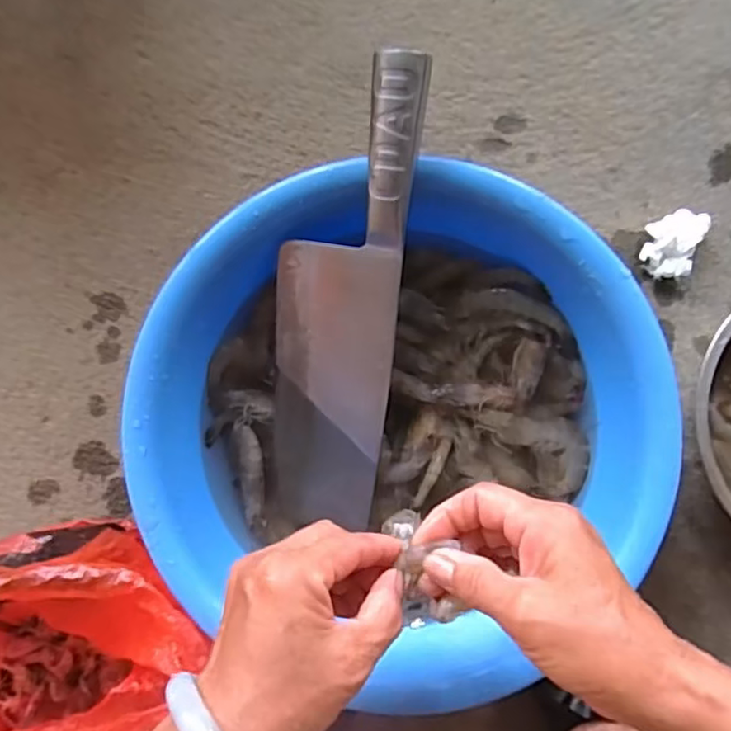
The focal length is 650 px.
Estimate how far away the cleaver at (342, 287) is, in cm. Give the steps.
Endpoints: (377, 50), (317, 520)
Actual size: about 31.5 cm
Apparent size = sqrt((377 - 317)^2 + (520 - 50)^2) = 474 px
Distance = focal length * actual size / apparent size = 650 * 31.5 / 474 = 43.2 cm
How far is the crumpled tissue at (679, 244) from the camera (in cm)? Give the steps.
Endpoints: (644, 229), (709, 229)
Actual size: about 5.1 cm
Apparent size = 709 - 644 = 65 px
Distance = focal length * actual size / apparent size = 650 * 5.1 / 65 = 51.0 cm
